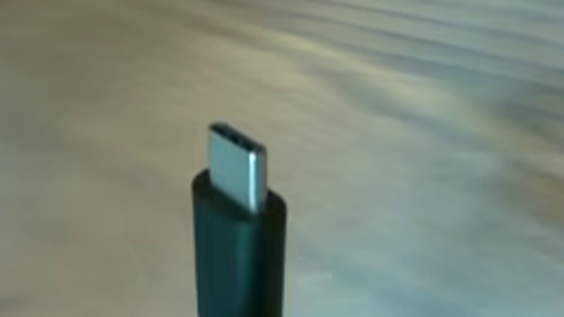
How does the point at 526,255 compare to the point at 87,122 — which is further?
the point at 87,122

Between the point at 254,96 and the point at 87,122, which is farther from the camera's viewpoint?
the point at 87,122

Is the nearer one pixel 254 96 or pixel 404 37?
pixel 404 37

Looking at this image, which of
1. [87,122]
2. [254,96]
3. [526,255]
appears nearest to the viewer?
[526,255]

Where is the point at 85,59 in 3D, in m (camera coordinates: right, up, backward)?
(-0.081, 0.041, -0.284)

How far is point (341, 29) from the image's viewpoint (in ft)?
0.78

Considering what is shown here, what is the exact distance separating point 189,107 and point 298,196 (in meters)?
0.05

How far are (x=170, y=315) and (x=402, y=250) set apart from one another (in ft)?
0.35

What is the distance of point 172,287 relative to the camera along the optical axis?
11.41 inches

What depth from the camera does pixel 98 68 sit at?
0.927 feet

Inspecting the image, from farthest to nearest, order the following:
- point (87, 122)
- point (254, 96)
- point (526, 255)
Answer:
1. point (87, 122)
2. point (254, 96)
3. point (526, 255)

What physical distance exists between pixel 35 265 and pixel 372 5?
19.6 centimetres

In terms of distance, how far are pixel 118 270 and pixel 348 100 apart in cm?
12.9

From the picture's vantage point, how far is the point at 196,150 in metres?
0.27

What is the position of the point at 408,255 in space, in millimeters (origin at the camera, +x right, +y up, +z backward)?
(43, -33, -243)

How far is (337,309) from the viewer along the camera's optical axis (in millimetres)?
259

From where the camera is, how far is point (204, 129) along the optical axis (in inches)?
10.51

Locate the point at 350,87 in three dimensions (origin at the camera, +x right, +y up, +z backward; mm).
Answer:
(23, 24, -239)

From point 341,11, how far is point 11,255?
19.6cm

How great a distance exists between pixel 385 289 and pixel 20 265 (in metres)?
0.17

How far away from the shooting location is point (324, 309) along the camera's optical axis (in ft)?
0.86

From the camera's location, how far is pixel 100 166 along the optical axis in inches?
11.51

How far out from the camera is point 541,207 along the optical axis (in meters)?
0.22
